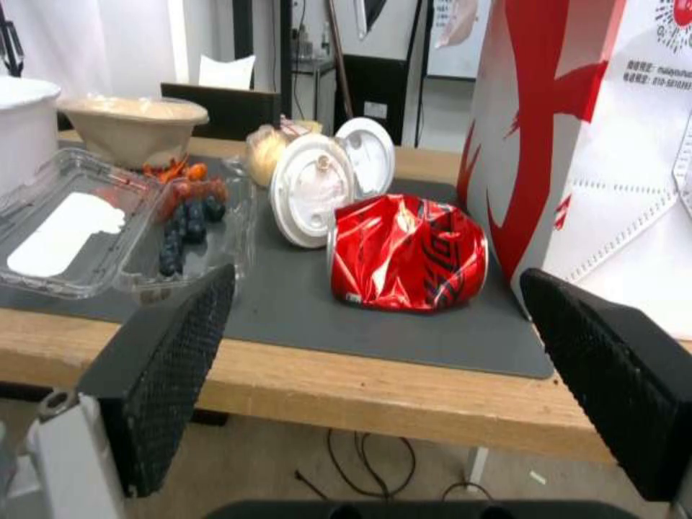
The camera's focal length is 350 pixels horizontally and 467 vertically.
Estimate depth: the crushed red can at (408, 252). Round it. Approximately 31 cm.
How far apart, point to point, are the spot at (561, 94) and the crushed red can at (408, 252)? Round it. Approximately 15 cm.
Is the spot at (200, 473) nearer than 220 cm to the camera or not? Yes.
